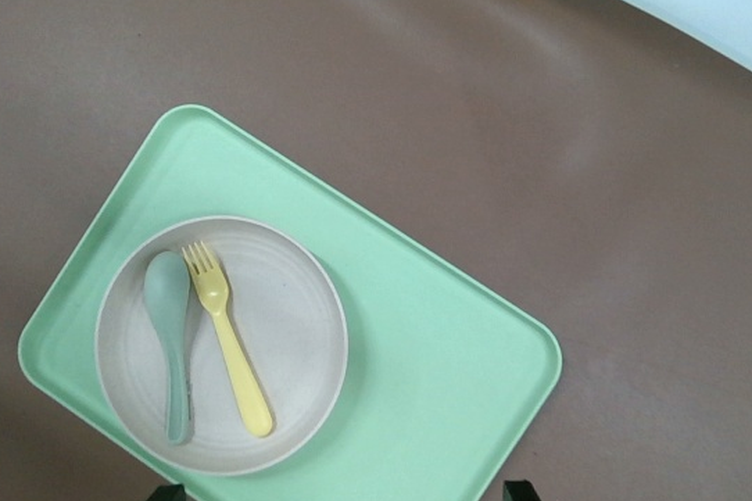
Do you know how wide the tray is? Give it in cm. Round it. 27 cm
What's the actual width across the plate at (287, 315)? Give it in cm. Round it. 20 cm
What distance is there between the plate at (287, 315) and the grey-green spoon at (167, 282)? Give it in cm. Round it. 10 cm
